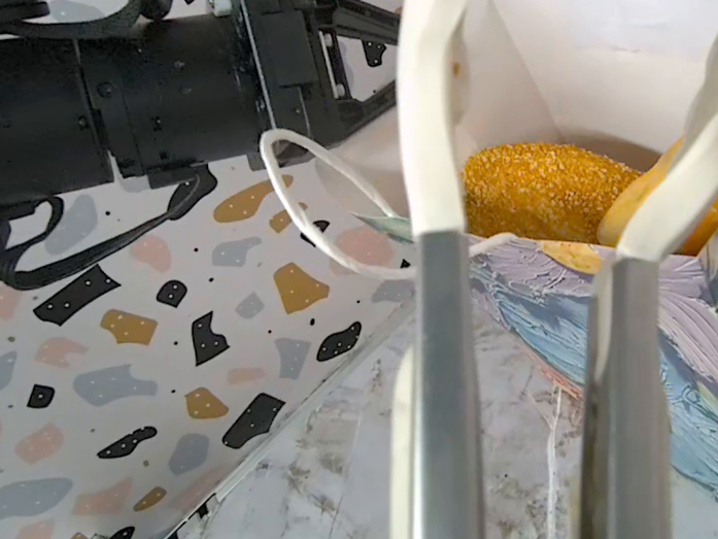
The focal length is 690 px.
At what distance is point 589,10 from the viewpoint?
314mm

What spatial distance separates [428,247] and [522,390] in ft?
1.488

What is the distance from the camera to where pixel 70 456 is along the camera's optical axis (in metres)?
0.653

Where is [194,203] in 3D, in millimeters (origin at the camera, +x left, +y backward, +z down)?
(123, -603, -52)

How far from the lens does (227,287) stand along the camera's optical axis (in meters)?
0.643

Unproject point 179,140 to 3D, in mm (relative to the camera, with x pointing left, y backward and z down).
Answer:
(67, -299, -49)

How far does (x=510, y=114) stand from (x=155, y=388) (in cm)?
40.9

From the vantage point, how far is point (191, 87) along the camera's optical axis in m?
0.291

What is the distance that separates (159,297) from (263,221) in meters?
0.097

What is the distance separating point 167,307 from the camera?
2.071ft

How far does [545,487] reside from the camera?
1.523 ft

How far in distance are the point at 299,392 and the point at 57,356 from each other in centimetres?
20.4

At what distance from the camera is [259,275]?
65.1cm

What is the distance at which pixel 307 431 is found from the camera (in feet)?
2.043

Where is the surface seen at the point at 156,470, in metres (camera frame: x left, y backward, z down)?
(0.165, -0.689, 0.162)

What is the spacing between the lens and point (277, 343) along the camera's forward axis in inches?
26.95
